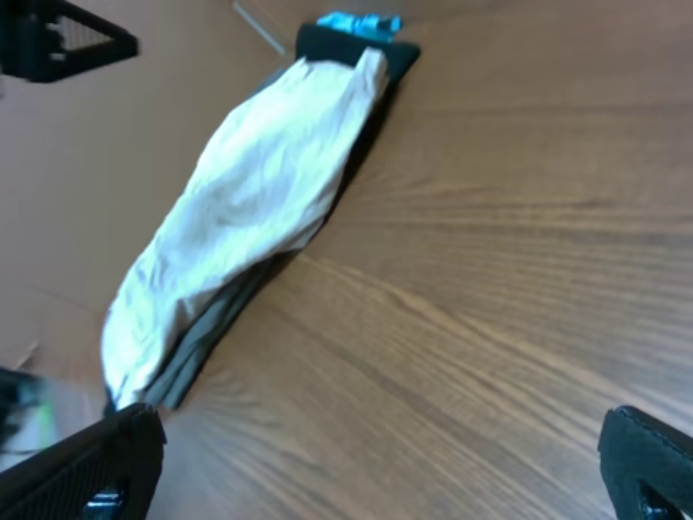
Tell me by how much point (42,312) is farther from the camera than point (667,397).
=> 0.66 m
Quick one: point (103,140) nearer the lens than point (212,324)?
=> no
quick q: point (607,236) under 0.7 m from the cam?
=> yes
